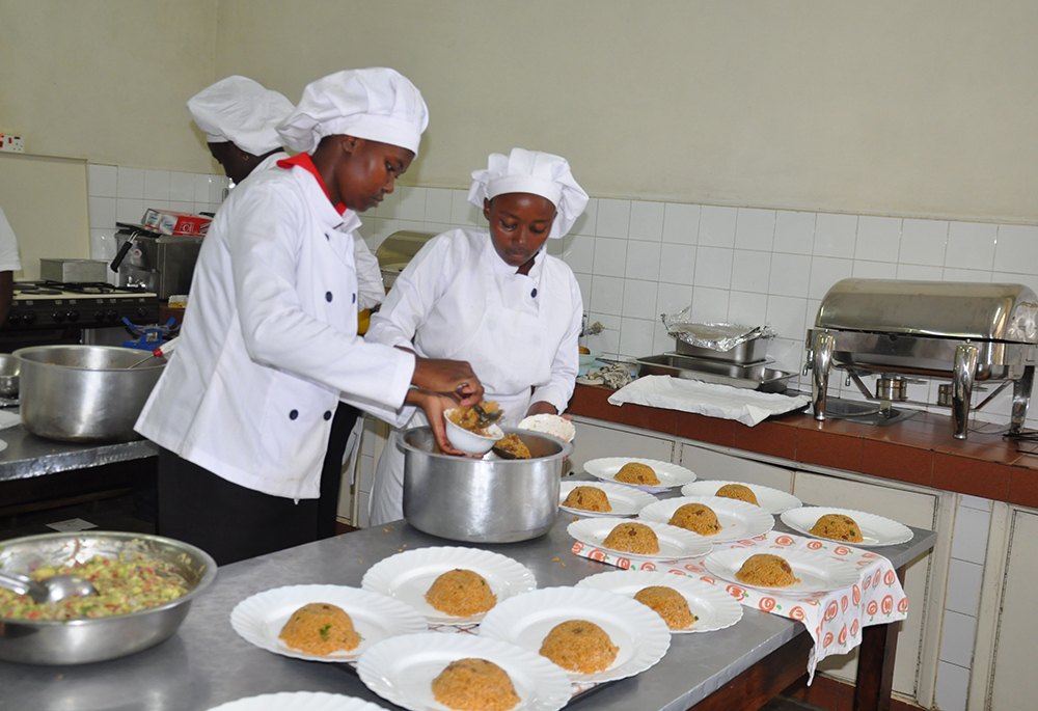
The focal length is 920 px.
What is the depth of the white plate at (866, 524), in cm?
225.0
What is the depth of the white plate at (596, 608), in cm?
155.2
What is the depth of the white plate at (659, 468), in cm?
260.9
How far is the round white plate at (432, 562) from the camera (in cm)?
172.5
